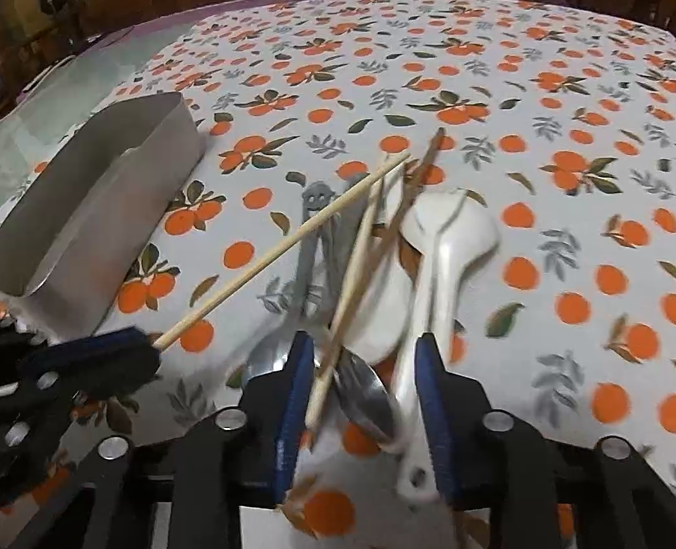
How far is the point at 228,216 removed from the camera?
25.9 centimetres

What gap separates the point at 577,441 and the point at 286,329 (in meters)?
0.148

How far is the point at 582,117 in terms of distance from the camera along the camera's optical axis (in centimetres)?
26.4

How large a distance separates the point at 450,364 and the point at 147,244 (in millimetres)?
215

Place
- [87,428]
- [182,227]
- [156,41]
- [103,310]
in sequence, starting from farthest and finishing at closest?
[156,41]
[182,227]
[103,310]
[87,428]

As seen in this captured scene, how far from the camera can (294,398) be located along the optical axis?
0.091 metres

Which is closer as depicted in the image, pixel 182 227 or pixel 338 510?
pixel 338 510

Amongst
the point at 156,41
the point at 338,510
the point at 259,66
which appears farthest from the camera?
the point at 156,41

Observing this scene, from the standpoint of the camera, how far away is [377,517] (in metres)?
0.140

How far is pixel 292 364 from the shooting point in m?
0.104

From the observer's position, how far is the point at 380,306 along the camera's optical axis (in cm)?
18.7

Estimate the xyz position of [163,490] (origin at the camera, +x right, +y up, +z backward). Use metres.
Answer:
(-0.036, -0.044, -0.067)

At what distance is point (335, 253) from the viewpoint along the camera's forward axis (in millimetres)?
222

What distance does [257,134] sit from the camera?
1.034 feet

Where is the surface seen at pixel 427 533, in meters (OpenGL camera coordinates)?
(0.034, -0.105, -0.132)

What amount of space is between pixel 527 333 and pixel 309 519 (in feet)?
0.429

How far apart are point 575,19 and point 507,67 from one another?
0.799ft

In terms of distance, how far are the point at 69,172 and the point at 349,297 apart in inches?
11.37

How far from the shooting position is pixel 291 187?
0.265 metres

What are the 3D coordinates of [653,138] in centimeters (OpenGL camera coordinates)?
(26.1, 11.0, -23.7)

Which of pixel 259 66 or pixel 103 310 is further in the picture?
pixel 259 66

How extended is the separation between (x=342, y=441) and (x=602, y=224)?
0.632 ft

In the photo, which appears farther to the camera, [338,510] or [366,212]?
[366,212]
